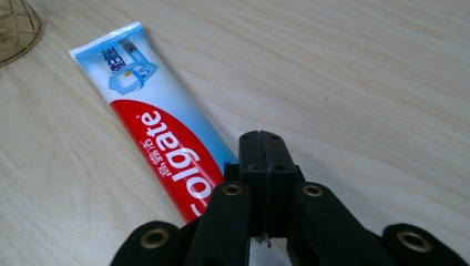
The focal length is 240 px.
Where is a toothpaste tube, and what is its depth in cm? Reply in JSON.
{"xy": [186, 152], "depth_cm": 12.6}
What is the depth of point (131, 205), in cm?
14.0
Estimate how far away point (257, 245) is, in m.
0.106
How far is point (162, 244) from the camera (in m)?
0.055
